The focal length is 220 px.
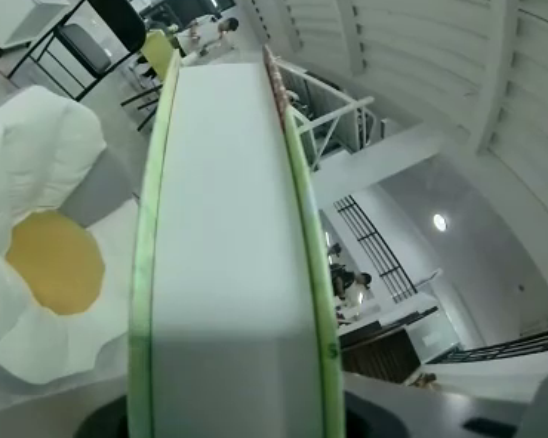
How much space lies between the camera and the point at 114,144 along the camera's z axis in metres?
1.666

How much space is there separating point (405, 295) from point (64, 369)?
8.632 m

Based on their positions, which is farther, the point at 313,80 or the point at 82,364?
the point at 313,80

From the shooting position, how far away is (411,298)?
3111 mm

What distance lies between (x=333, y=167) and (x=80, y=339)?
7.169ft

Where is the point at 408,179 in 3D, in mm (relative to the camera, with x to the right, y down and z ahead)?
(4595, -1424, 7355)

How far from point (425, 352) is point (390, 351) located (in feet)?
9.835

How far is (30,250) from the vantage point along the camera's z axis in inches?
17.23

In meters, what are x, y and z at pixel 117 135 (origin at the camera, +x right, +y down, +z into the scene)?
(-1.430, -0.844, 1.776)

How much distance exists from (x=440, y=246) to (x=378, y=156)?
6975 mm

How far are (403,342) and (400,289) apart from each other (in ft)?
6.794

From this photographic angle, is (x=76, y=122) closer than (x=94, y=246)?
Yes

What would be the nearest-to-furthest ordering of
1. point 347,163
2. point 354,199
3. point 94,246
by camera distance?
point 94,246
point 347,163
point 354,199

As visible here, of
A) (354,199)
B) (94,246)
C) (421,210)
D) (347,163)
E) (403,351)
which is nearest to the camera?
(94,246)

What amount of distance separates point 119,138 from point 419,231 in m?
9.017

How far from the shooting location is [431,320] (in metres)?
6.659

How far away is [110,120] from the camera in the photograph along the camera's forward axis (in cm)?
175.6

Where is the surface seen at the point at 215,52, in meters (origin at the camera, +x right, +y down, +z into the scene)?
(-1.305, -4.220, 4.936)

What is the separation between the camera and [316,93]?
8.123 feet

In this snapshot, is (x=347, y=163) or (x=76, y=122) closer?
(x=76, y=122)

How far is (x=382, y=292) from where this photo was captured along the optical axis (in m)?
6.954

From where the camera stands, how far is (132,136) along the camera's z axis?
206.1cm

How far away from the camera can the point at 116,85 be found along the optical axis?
7.292ft
